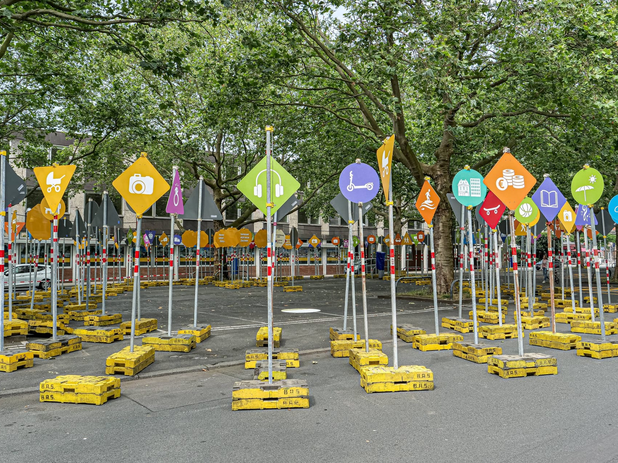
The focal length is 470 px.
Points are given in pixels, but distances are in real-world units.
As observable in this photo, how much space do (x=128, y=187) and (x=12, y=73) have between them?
10027 mm

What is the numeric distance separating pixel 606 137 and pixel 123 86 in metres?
16.9

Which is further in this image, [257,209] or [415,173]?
[257,209]

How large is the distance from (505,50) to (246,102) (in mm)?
7671

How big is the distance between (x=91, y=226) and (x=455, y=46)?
11.0m

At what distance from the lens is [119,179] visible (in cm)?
722

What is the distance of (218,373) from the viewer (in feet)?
22.3

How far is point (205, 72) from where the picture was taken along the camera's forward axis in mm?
16446

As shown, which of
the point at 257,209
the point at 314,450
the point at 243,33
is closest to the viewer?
the point at 314,450

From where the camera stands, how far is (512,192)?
22.5 feet

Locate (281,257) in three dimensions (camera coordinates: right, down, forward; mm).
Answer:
(-2071, 1920, 35090)

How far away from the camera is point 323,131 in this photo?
20.0 metres

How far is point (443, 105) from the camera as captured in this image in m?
12.2

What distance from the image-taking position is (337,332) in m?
8.57

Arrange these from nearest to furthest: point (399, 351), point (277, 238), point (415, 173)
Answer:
point (399, 351) → point (415, 173) → point (277, 238)

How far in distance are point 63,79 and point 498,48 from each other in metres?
12.5

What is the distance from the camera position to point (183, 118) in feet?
76.1

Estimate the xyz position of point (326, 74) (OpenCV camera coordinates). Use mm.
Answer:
(569, -5060, 15228)

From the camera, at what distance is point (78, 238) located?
14.4 m

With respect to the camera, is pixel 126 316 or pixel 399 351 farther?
pixel 126 316

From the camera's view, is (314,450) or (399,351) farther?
(399,351)

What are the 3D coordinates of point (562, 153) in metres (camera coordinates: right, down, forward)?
(10.39, -3.18, 19.40)

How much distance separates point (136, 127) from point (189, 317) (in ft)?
22.5
